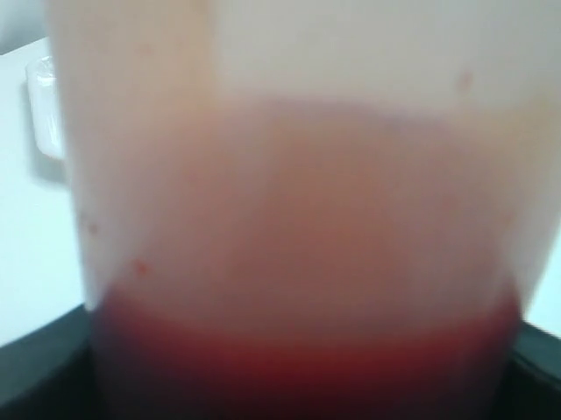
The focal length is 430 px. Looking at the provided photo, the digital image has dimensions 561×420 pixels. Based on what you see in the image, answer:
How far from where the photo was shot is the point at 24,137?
268mm

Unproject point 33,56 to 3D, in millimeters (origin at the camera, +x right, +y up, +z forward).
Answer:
(-219, 120, 389)

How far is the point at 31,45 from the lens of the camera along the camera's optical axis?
16.24 inches

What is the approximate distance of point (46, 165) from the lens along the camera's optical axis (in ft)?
0.786

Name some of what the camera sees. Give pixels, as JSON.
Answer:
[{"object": "bottle", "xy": [299, 175]}]

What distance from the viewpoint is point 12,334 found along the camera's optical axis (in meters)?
0.151

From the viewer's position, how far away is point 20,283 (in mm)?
171

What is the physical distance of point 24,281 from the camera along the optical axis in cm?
17.1

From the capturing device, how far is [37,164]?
241 mm

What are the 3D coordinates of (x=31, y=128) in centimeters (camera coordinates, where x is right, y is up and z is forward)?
(-15.8, 4.0, 27.8)

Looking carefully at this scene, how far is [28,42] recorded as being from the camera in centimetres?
41.6
